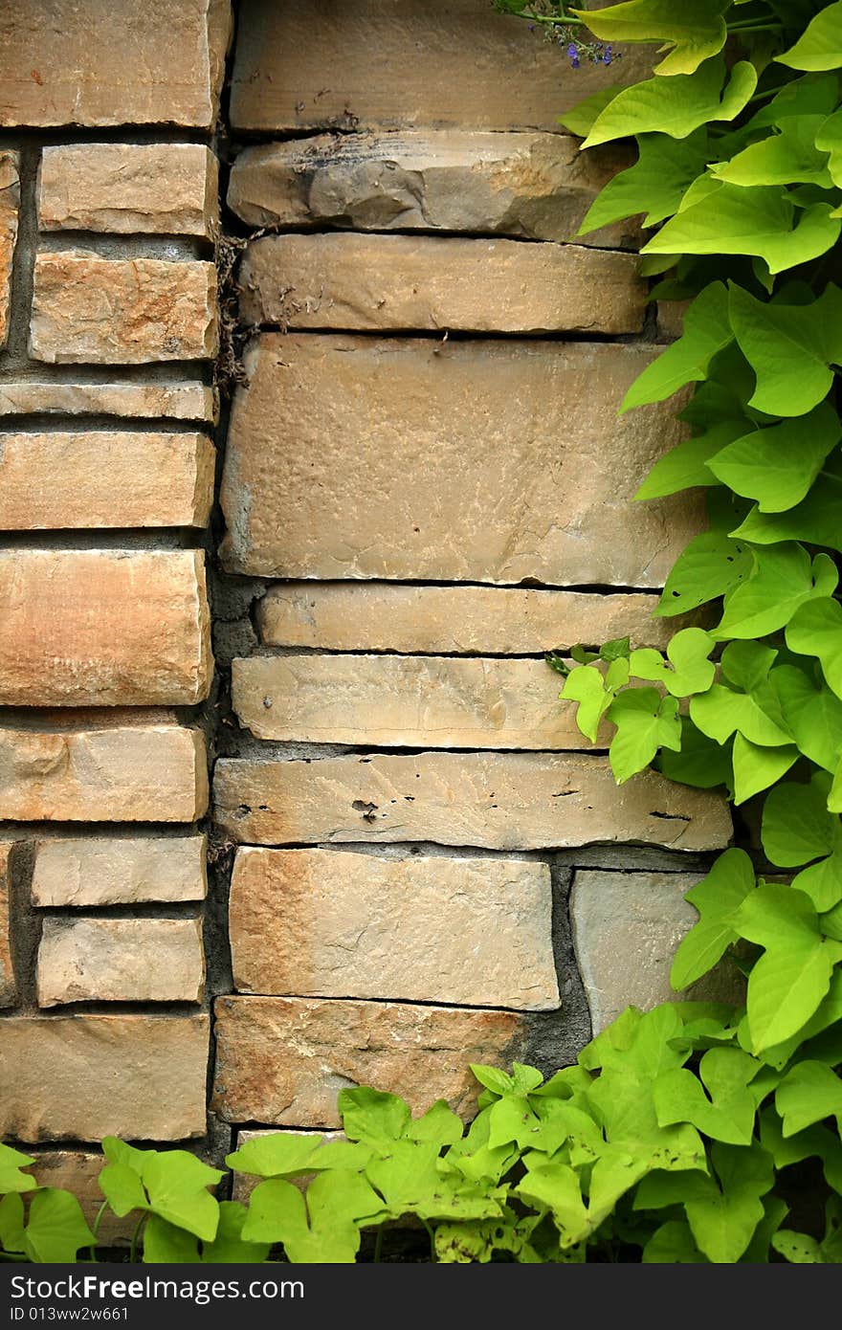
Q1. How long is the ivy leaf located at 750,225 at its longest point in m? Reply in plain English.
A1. Looks like 0.127 metres.

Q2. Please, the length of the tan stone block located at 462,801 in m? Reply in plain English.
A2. Best guess, 0.411 metres.

